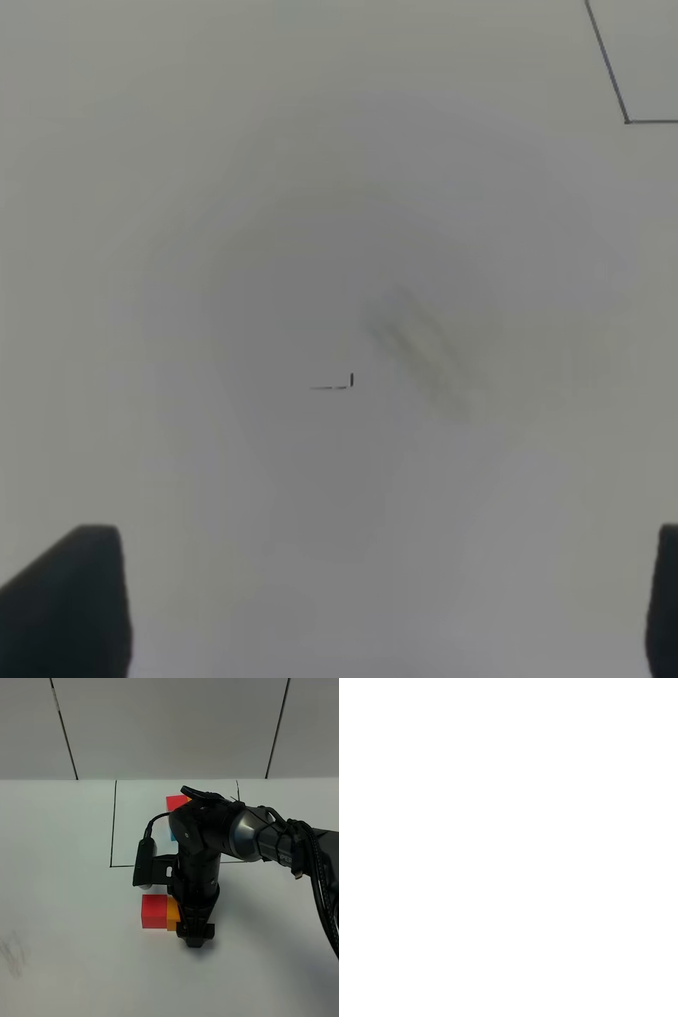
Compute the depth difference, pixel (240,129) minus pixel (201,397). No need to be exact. around 88 millimeters
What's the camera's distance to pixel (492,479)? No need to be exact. around 297 millimeters
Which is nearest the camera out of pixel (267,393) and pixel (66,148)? pixel (267,393)
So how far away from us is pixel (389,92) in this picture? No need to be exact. around 423 millimeters
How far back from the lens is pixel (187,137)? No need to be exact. around 405 millimeters
